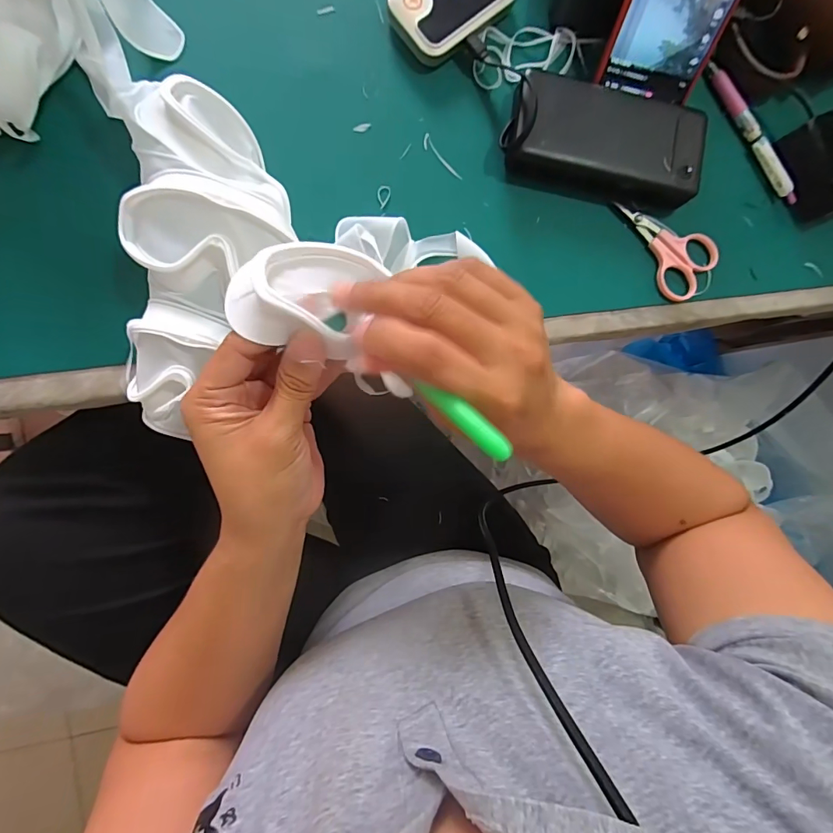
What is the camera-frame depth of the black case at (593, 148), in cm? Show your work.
Opposite edges: (511, 120), (702, 167)
Physical size parallel to the image plane ≈ 15.3 cm
Size in pixels = √((702 - 511)² + (167 - 120)²) = 197 px
Focal length ≈ 440 px
Distance from the camera = focal length × physical size / size in pixels = 440 × 15.3 / 197 = 34.2 cm
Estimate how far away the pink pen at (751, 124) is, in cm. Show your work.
Opposite edges: (709, 61), (794, 203)
Physical size parallel to the image plane ≈ 13.9 cm
Size in pixels = √((794 - 709)² + (203 - 61)²) = 165 px
Distance from the camera = focal length × physical size / size in pixels = 440 × 13.9 / 165 = 37.1 cm
